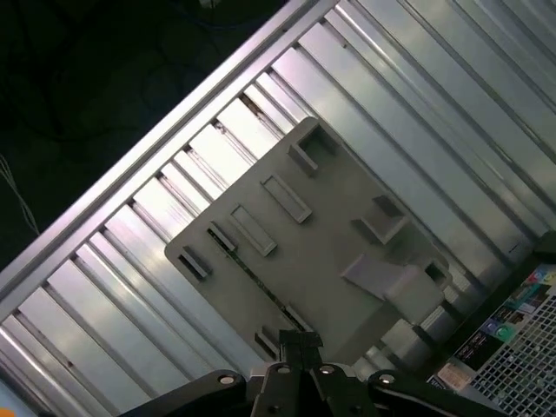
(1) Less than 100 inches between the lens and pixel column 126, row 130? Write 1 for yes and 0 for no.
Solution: 1
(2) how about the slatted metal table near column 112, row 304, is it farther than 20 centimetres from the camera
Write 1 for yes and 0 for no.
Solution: 1
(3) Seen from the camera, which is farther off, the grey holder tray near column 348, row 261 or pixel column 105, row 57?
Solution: Pixel column 105, row 57 is deeper.
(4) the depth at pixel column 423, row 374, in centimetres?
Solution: The depth is 34.0 centimetres.
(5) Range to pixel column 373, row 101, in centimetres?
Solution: About 36.3 centimetres from the camera.
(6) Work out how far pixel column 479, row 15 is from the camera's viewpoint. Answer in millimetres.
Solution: Close to 368 millimetres.
